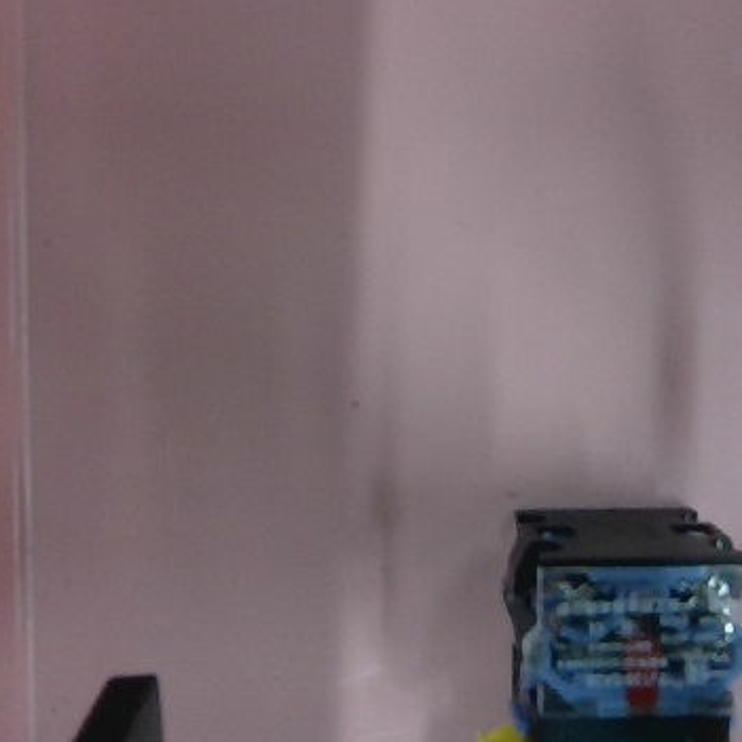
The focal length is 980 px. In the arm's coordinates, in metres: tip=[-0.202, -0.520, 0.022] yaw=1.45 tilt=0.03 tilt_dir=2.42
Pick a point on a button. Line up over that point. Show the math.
Button: pixel (631, 641)
Going straight down, the gripper lands at: (446, 653)
Error right in the picture: about 0.025 m
Error up in the picture: about 0.014 m
Picture right, in the arm's axes = (cos(yaw), sin(yaw)) = (cos(1.45), sin(1.45)) = (0.121, 0.993)
Picture up, in the arm's axes = (-sin(yaw), cos(yaw)) = (-0.993, 0.121)
Move = error right * picture right + error up * picture up = 0.025 * (0.121, 0.993) + 0.014 * (-0.993, 0.121) = (-0.011, 0.027) m
Target = tip + move = (-0.202, -0.520) + (-0.011, 0.027) = (-0.213, -0.493) m
Length of the move = sqrt((-0.011)^2 + 0.027^2) = 0.029 m
Lined up before the move (within 0.02 m)? 0.029 >= 0.02, so no
